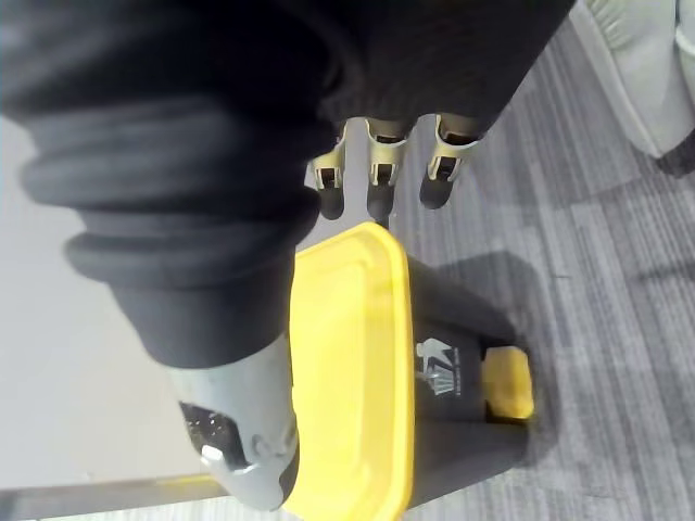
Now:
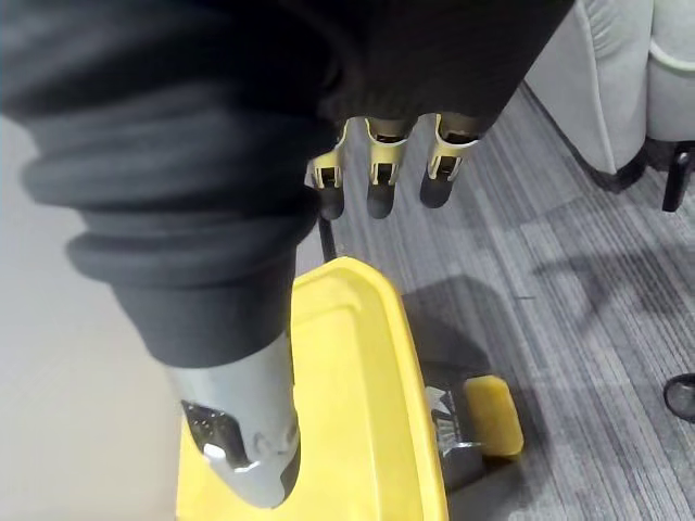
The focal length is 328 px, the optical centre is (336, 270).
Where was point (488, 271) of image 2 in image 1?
[530, 249]
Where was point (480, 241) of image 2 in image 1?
[527, 219]
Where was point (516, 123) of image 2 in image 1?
[584, 95]
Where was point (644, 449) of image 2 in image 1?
[652, 433]
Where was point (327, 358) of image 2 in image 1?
[343, 301]
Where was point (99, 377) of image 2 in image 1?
hidden
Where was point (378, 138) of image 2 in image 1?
on the gripper
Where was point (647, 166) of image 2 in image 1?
out of view
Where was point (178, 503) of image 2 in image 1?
hidden
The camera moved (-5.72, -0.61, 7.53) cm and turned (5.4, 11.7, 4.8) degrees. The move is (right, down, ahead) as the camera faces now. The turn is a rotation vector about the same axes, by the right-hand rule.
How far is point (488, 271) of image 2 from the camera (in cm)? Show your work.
In image 1: (530, 249)
Lens distortion: small
Corrected for the turn = (530, 249) rotated by (-5.4, -11.7, -4.8) degrees = (447, 268)
Disparity in x = 447 - 488 = -41 px
Pixels from centre = 447 - 336 = 111 px
Depth = (focal length * move right - pixels from centre * move ahead) / disparity = (328 * (-5.72) - 111 * 7.53) / (-41) = (-1876.16 - 835.83) / (-41) = -2711.99 / (-41) = 66.1 cm
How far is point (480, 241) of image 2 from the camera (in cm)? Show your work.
In image 1: (527, 219)
Lens distortion: small
Corrected for the turn = (527, 219) rotated by (-5.4, -11.7, -4.8) degrees = (441, 242)
Disparity in x = 441 - 480 = -39 px
Pixels from centre = 441 - 336 = 105 px
Depth = (focal length * move right - pixels from centre * move ahead) / disparity = (328 * (-5.72) - 105 * 7.53) / (-39) = (-1876.16 - 790.65) / (-39) = -2666.81 / (-39) = 68.4 cm
